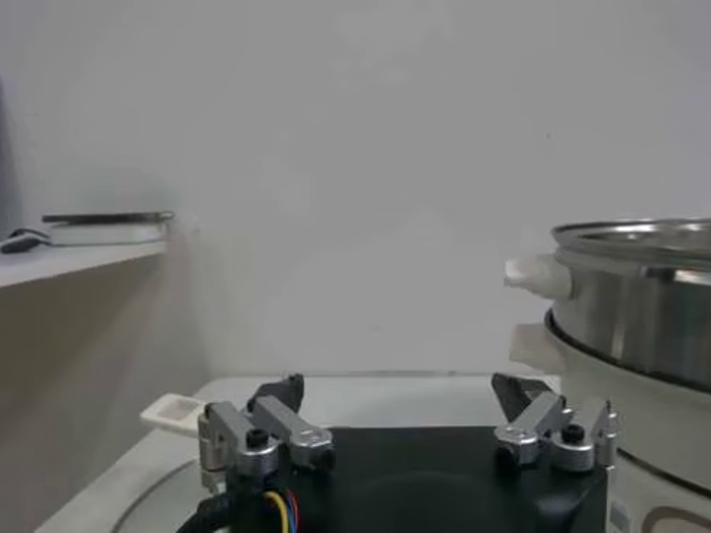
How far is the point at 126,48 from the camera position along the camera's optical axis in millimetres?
660

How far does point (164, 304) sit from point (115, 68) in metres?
0.335

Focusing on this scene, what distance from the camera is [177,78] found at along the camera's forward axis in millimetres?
658

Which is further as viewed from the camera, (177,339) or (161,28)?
(177,339)

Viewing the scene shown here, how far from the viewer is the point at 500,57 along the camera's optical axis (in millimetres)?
600

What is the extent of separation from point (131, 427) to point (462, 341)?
0.525m

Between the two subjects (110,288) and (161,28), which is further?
(110,288)

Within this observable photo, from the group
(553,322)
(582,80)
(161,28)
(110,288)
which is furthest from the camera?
(110,288)

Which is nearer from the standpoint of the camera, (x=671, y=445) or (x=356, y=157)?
(x=671, y=445)

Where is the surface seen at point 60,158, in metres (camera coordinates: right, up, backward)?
(-0.423, 0.154, -0.695)

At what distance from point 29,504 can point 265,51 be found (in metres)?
0.803

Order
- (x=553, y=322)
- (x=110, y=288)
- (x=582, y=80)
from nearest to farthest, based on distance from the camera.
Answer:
(x=553, y=322)
(x=582, y=80)
(x=110, y=288)

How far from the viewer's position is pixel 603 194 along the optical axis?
609mm

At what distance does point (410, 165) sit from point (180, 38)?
354mm

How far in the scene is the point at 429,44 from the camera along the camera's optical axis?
0.609 m

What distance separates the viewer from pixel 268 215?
671 mm

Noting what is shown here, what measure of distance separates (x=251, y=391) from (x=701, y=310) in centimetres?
54.5

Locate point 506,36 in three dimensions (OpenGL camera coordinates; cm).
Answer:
(19.1, 29.1, -59.6)

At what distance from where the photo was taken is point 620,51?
0.581 meters

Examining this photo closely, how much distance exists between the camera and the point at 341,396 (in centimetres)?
62.2

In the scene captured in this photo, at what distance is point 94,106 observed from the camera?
67.8 cm

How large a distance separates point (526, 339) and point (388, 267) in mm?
337

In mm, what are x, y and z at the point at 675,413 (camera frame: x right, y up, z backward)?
(164, -75, -234)
